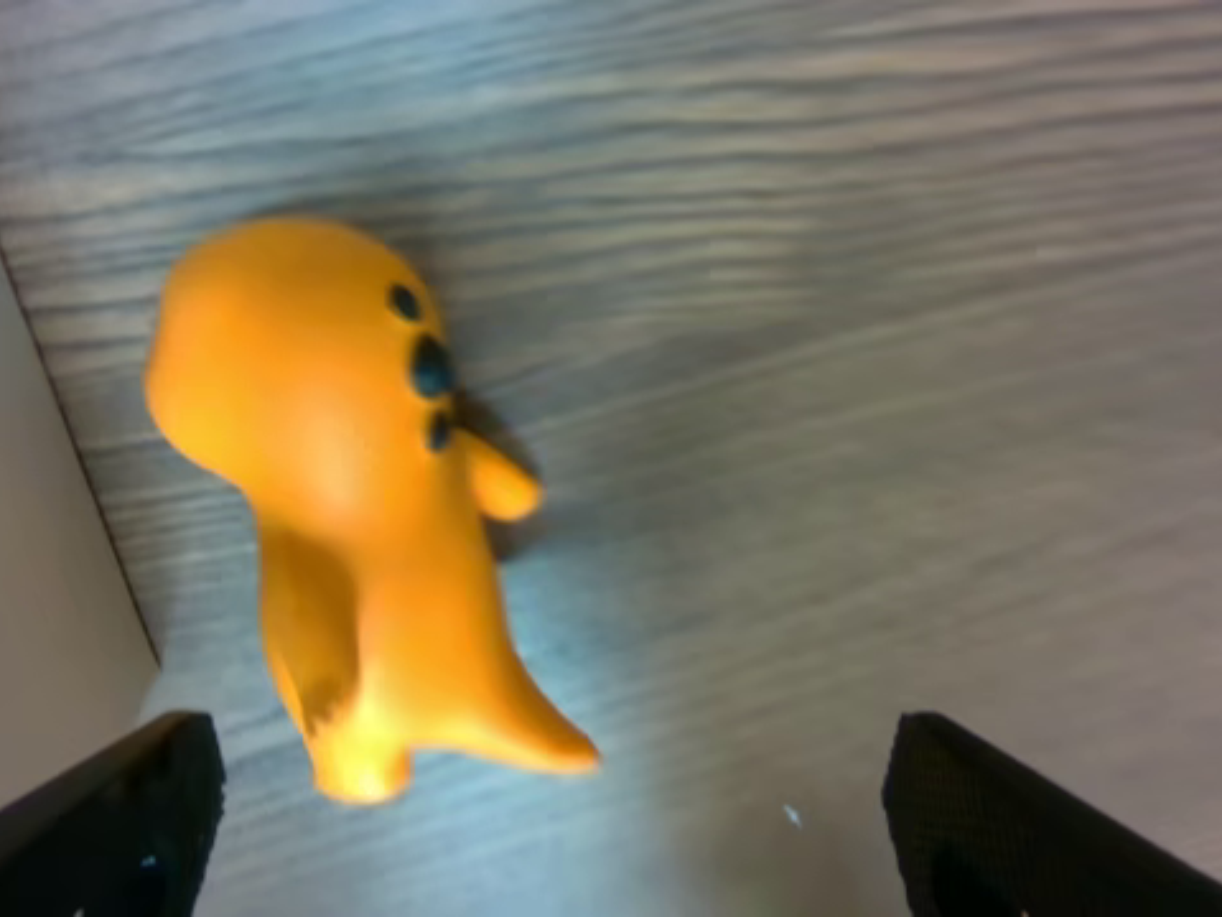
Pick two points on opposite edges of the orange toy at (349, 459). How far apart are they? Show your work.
True span ≈ 12.8 cm
Edges: (245, 225), (481, 756)
Span in the image = sqrt((481 - 245)^2 + (756 - 225)^2) = 581 px
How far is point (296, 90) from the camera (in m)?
0.20
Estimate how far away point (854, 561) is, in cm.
26.6
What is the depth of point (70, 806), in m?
0.07
